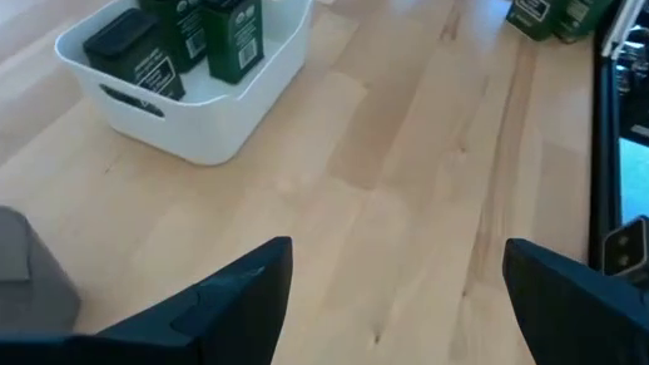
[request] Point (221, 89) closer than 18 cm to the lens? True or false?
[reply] False.
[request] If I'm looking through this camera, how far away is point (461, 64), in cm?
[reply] 45.8 cm.
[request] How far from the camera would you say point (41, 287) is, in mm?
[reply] 239 mm.
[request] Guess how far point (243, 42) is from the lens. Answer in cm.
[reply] 38.8 cm.
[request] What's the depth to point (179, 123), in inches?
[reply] 12.1 in.
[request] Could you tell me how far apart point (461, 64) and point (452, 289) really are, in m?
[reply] 0.273 m.
